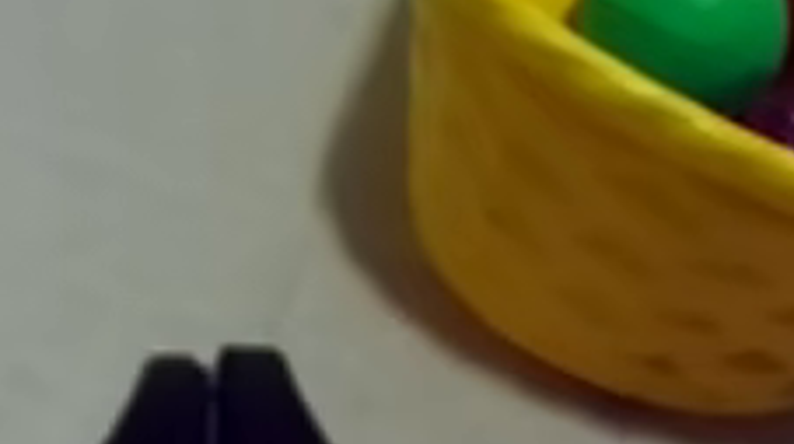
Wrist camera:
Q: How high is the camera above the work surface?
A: The camera is at 26.7cm.
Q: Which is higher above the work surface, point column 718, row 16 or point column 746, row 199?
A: Point column 746, row 199 is higher.
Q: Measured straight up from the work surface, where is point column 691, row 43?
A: Its height is 4.1cm.
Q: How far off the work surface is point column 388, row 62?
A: It's 0.0cm up.
